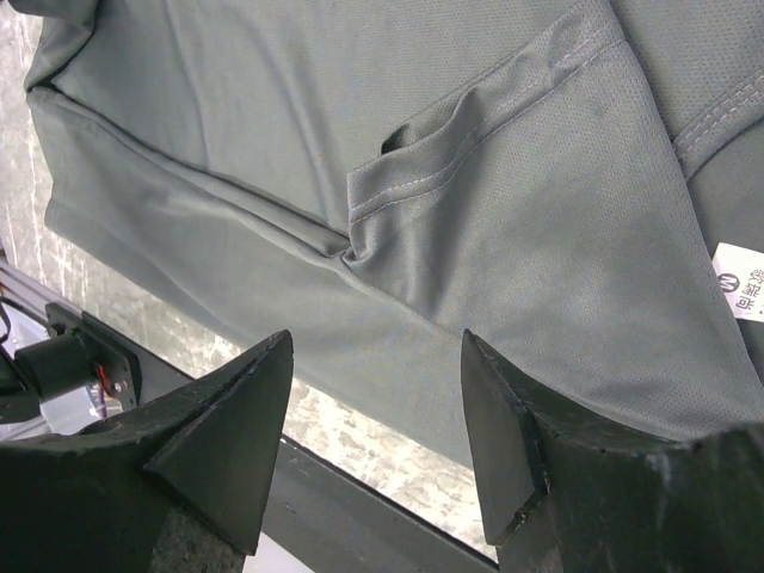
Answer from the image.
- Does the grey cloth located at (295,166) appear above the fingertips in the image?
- Yes.
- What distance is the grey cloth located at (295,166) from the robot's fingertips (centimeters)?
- Close to 14.8 centimeters.
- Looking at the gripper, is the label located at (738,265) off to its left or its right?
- Pretty sure it's right.
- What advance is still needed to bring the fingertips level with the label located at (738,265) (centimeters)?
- Approx. 2.4 centimeters.
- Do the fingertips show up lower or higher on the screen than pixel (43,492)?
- In the image, the fingertips appear higher than pixel (43,492).
